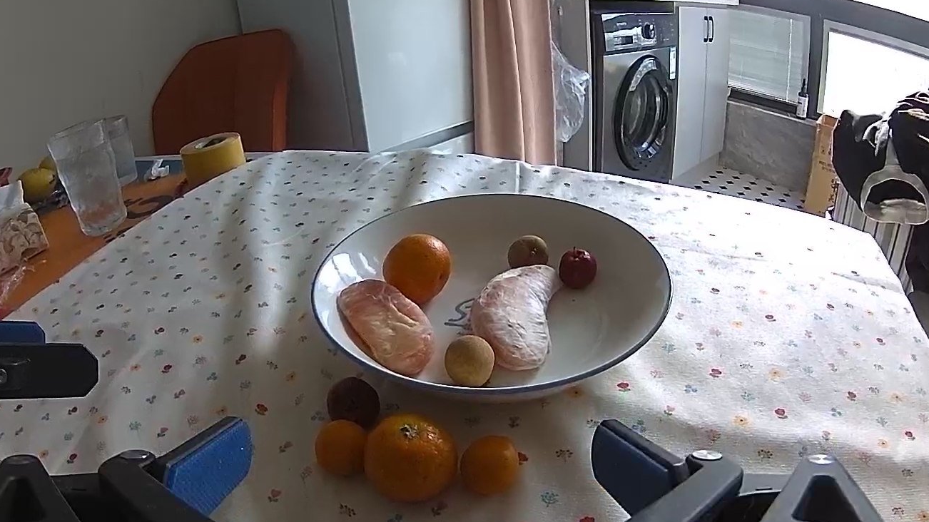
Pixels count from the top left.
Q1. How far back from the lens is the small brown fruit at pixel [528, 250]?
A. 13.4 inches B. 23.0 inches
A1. A

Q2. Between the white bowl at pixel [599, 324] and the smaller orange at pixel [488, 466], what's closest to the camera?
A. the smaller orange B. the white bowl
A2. A

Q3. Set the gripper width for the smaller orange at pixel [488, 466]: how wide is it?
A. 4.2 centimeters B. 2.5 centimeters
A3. B

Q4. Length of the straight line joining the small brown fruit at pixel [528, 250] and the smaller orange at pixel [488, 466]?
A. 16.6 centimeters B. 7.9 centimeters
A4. A

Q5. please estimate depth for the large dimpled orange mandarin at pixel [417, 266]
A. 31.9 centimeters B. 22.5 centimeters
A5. A

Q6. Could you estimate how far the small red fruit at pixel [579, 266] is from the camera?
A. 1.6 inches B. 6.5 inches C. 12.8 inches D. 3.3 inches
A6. C

